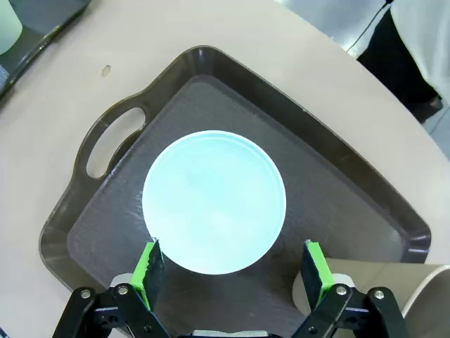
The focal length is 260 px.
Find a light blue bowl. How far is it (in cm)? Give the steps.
Location: (214, 193)
Edge pixels: (172, 143), (256, 260)
Span in the image = sqrt((256 - 172)^2 + (260 - 143)^2) = 144 px
Actual span: about 11.0 cm
Depth = focal length * actual span / span in the image = 260 * 11.0 / 144 = 19.9 cm
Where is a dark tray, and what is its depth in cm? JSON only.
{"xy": [342, 207], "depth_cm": 26.5}
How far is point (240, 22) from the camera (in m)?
0.291
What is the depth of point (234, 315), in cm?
22.8
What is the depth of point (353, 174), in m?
0.270
